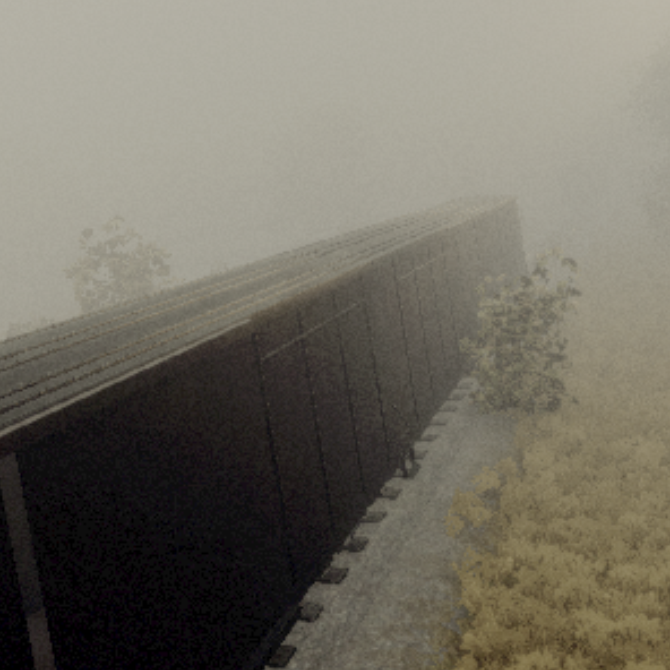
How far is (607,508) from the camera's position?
46.4 ft

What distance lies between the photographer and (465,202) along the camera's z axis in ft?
85.1

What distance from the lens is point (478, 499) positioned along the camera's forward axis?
48.0ft

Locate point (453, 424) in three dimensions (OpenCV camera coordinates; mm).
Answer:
(2827, 2106, 18684)

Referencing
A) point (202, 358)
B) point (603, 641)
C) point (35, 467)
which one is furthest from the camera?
point (603, 641)

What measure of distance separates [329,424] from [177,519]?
3911mm

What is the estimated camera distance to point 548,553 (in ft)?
41.0

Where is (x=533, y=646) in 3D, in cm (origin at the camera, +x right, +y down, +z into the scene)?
(263, 418, 1087)

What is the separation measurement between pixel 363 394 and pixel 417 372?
3163 millimetres

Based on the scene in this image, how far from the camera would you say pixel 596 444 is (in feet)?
54.1

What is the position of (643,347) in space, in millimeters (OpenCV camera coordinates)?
(9591, 244, 24339)

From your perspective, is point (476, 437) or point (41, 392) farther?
point (476, 437)

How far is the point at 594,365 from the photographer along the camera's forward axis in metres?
22.8

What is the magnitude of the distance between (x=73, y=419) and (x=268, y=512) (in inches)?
147

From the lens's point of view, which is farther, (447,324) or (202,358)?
(447,324)

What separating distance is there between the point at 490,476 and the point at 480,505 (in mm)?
611

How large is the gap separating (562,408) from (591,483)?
3.97 metres

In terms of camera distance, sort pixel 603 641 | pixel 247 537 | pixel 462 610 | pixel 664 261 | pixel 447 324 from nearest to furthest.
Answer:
pixel 247 537, pixel 603 641, pixel 462 610, pixel 447 324, pixel 664 261

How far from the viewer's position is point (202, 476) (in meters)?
7.54

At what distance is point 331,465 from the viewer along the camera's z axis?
35.1 ft
